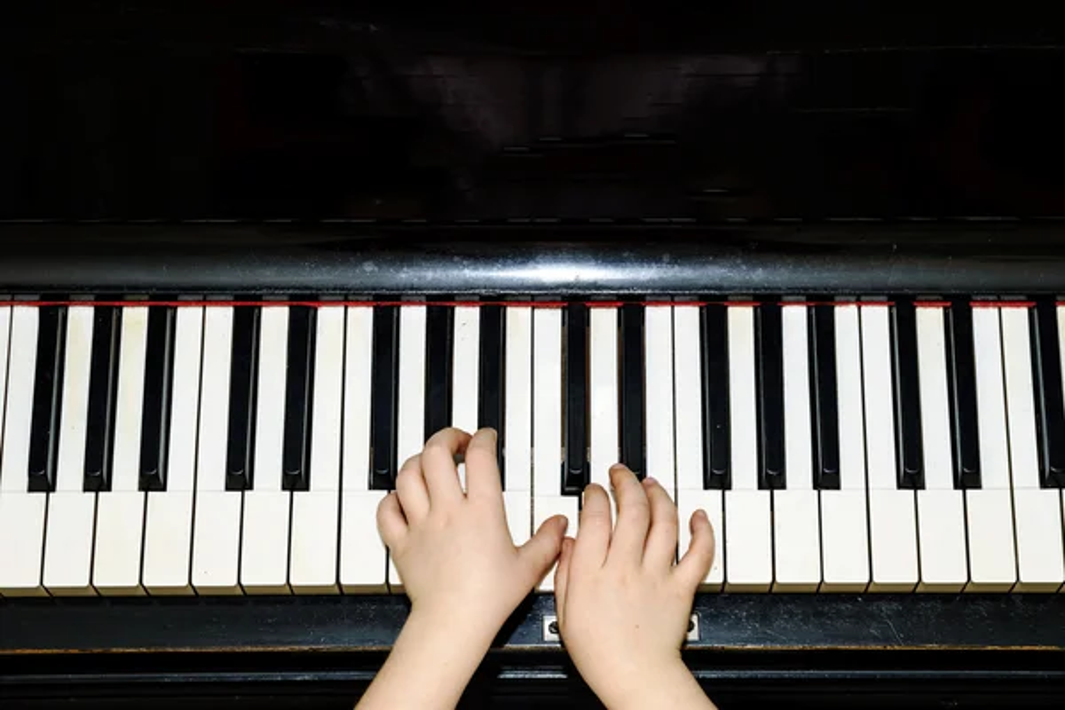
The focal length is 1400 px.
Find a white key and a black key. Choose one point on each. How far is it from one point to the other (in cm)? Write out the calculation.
White key: pixel (125, 473), depth ≈ 69.3 cm
Black key: pixel (575, 400), depth ≈ 69.3 cm
Offset in the image plane ≈ 22.5 cm
Depth offset = 69.3 − 69.3 = 0.0 cm
Straight-line distance = √(offset in the image plane² + depth offset²) = √(22.5² + 0.0²) = 22.5 cm
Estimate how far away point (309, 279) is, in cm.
69.1
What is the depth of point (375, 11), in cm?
63.8
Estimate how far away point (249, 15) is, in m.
0.639
